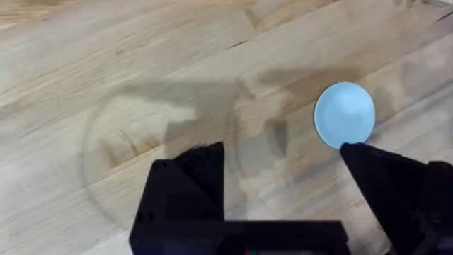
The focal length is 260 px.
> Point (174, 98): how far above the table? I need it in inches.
0.0 in
